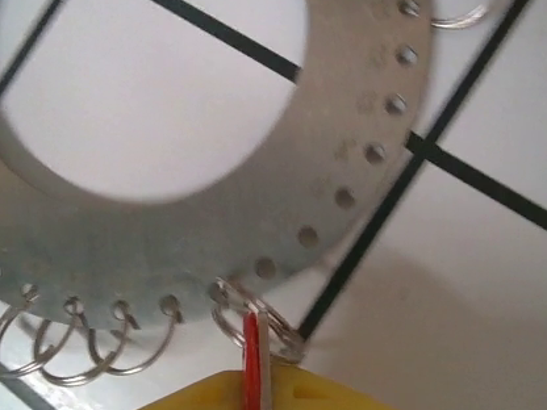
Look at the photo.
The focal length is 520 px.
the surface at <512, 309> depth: 11.0 cm
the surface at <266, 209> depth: 12.0 cm
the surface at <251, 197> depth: 12.0 cm
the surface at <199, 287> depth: 12.0 cm
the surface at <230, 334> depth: 11.7 cm
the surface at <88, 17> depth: 13.2 cm
